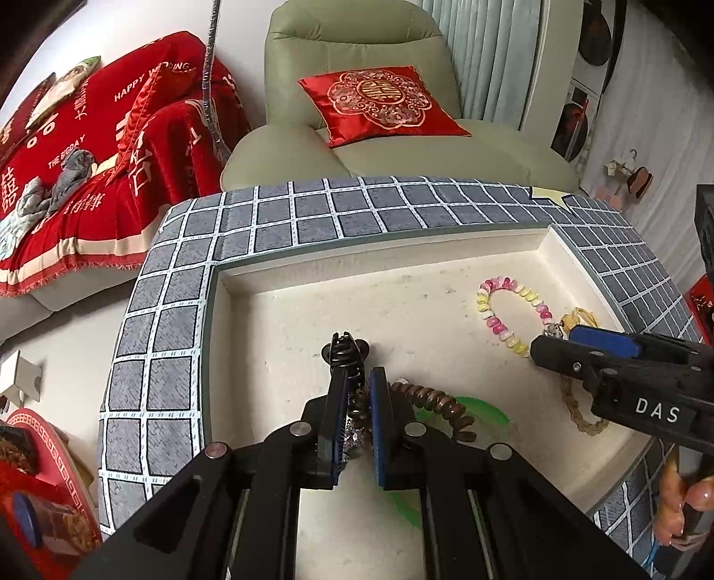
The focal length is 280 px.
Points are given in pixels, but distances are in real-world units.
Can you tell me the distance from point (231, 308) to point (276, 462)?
137 mm

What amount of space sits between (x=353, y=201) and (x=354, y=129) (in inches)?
19.30

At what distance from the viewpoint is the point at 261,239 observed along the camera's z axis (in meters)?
0.23

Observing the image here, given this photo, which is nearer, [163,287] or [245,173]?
[163,287]

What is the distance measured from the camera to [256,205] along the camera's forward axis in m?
0.27

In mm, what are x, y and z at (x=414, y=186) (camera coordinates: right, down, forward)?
(63, -138, 295)

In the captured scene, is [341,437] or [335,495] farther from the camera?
[335,495]

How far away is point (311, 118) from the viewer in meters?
0.75

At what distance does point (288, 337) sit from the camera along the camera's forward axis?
0.17 meters

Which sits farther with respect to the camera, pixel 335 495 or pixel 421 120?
pixel 421 120

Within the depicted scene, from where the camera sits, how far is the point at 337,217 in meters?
0.25

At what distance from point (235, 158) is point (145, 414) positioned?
21.27 inches

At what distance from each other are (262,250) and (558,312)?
0.26 m

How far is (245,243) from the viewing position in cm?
22.8

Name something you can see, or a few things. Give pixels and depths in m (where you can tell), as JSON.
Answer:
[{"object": "braided brown bracelet", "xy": [580, 420]}, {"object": "white tray", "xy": [379, 250], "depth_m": 0.190}, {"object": "brown spiral hair tie", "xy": [440, 402]}, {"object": "green armchair", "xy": [357, 45]}, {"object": "green ring", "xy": [489, 408]}, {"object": "black toothed hair clip", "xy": [346, 350], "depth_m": 0.132}]

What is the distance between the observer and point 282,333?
0.562 ft

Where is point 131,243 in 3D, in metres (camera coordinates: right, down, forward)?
(-0.660, -0.177, 0.575)

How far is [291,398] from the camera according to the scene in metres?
0.15
